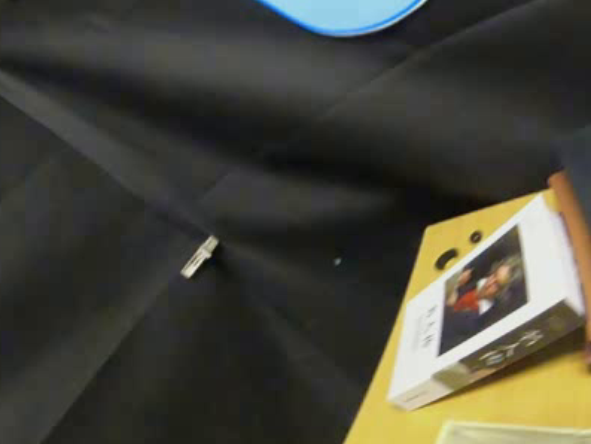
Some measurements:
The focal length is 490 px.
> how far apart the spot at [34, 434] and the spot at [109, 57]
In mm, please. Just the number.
847
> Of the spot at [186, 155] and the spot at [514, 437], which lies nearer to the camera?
spot at [514, 437]
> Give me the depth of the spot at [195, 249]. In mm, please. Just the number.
1079
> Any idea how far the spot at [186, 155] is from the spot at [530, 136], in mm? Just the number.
662
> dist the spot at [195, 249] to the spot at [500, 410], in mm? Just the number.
779
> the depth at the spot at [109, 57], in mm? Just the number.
887
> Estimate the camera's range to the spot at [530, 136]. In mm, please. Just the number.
705
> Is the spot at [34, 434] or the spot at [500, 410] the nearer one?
spot at [500, 410]
